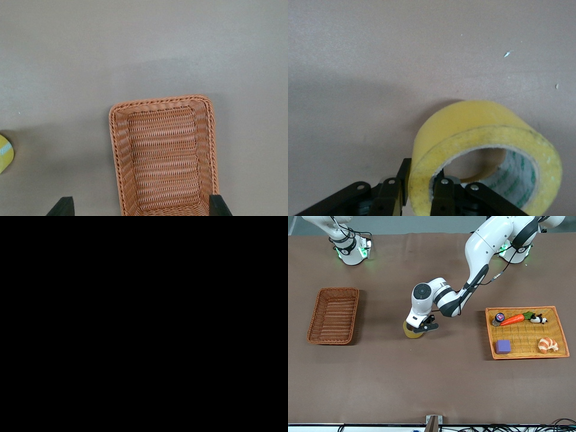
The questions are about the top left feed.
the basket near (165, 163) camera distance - 59.7 centimetres
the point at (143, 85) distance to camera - 58.6 centimetres
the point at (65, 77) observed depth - 59.6 centimetres
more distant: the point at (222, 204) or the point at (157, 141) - the point at (157, 141)
